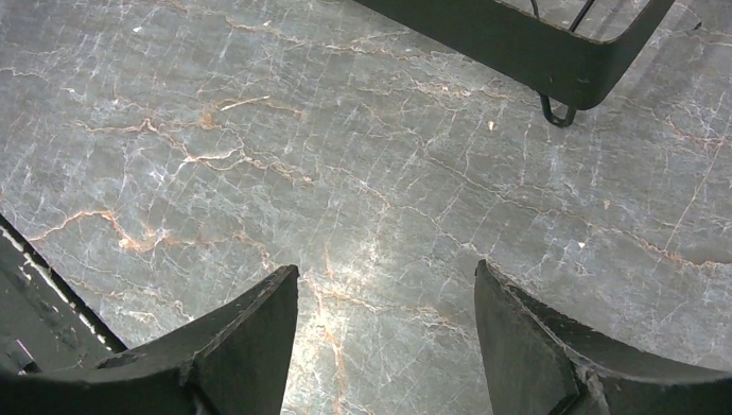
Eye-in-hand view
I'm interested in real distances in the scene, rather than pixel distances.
How distant is the point at column 643, row 238 from the point at column 150, row 281?
0.273 m.
Need the farther of the point at column 302, row 134 and the point at column 641, row 116 from the camera.
The point at column 302, row 134.
Determine whether the point at column 1, row 194 is positioned farther from the camera than the point at column 212, row 180. Write 1 for yes and 0 for no.
1
Please report the distance between the lens and the point at column 335, row 38.
0.296 m.
Taking the point at column 643, row 238 as the closer one, how much farther is the point at column 150, row 281?
0.068 m.
